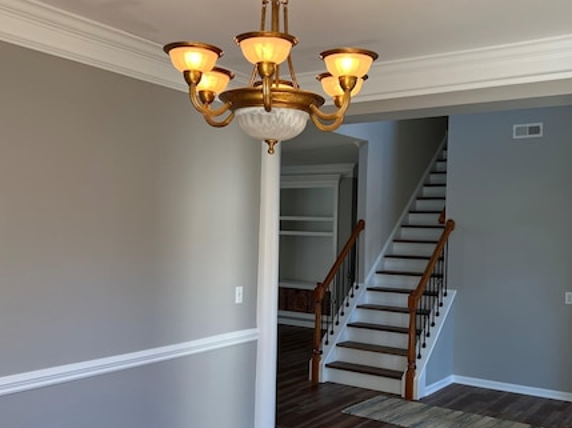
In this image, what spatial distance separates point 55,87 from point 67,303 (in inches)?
42.7

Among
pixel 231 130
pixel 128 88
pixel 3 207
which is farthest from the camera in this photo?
pixel 231 130

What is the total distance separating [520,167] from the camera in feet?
19.5

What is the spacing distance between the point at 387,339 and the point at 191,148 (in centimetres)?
342

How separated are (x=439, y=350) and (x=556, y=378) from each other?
111 cm

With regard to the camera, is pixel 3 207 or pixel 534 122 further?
pixel 534 122

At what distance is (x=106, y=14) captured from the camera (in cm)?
302

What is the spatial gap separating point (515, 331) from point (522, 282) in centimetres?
49

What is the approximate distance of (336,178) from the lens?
8.94m

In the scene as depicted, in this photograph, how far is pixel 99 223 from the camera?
327 centimetres

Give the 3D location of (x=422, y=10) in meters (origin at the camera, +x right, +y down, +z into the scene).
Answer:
(0.63, -0.94, 2.82)

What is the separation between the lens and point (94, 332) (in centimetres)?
324

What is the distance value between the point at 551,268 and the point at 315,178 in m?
4.16

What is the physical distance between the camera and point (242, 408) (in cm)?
421

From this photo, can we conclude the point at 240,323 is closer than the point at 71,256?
No

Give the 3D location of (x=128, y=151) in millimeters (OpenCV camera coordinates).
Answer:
(-876, -347, 3431)

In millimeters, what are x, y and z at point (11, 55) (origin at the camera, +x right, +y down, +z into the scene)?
(-1274, -734, 2894)

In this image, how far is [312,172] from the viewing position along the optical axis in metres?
9.16

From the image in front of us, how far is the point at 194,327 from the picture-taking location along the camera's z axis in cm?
385

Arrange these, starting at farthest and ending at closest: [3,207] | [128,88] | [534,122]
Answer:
[534,122] → [128,88] → [3,207]

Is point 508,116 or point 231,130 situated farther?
point 508,116

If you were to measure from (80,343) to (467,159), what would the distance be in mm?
4472

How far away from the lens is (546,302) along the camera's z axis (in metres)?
5.73
